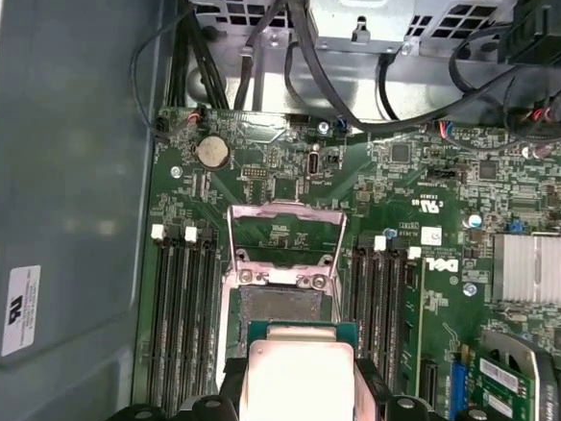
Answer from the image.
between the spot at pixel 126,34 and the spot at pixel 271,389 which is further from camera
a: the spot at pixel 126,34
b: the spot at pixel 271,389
a
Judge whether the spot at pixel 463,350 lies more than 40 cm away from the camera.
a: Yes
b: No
b
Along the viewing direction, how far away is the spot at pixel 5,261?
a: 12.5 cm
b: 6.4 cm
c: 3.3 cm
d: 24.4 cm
a
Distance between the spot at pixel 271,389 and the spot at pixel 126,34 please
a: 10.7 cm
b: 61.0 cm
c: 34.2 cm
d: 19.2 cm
d
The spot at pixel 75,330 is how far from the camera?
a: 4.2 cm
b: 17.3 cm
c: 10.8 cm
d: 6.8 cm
b
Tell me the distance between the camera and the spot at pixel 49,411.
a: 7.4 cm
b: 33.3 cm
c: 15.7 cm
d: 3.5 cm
c
